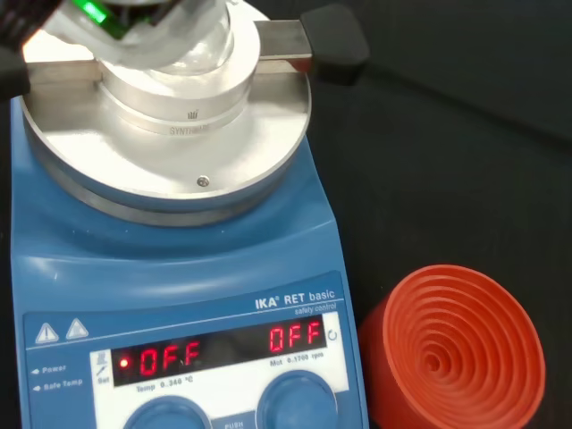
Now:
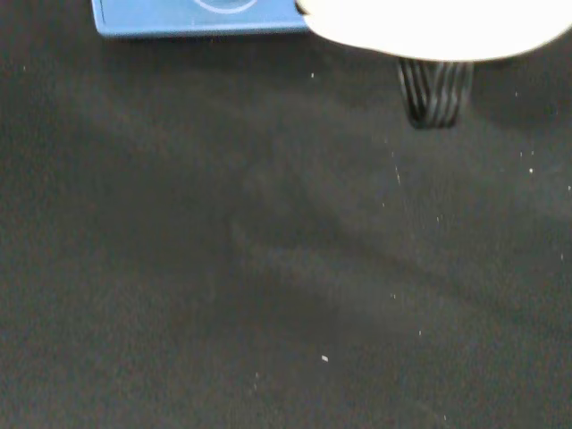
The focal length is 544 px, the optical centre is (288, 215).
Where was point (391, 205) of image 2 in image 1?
out of view
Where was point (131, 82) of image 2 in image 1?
out of view
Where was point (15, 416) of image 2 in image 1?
out of view
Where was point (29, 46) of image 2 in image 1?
out of view
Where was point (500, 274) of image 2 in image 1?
out of view
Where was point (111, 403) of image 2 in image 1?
out of view
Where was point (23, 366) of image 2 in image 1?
out of view
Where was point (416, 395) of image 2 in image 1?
out of view
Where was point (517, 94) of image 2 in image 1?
out of view
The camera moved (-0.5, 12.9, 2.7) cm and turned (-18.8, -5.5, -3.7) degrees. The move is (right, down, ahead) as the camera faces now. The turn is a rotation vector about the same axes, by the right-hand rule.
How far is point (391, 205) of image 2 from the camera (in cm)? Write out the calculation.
Match in image 1: out of view, so can't triangulate
Estimated depth ≈ 27.9 cm
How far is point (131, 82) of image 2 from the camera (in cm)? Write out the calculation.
Match in image 1: out of view, so can't triangulate
Estimated depth ≈ 26.4 cm
